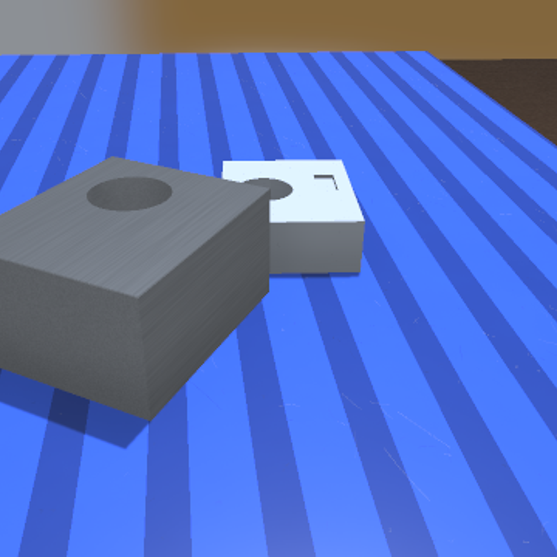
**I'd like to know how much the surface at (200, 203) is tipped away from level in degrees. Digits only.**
0

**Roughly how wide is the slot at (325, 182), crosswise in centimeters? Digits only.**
1.5

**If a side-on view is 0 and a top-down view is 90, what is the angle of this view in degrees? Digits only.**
31

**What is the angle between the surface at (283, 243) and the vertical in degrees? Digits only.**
0

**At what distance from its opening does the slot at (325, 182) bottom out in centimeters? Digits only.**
0.3

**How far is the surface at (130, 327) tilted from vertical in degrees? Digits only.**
0

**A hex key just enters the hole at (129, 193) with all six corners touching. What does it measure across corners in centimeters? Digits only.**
4.9

